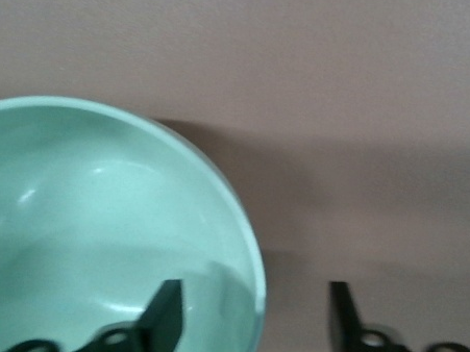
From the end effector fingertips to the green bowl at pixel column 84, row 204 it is 3.6 inches.
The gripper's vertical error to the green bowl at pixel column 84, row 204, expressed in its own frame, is 1.4 inches up.
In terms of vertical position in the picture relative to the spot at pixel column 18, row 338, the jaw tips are further up.
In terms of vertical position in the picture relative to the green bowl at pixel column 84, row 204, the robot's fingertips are further down.
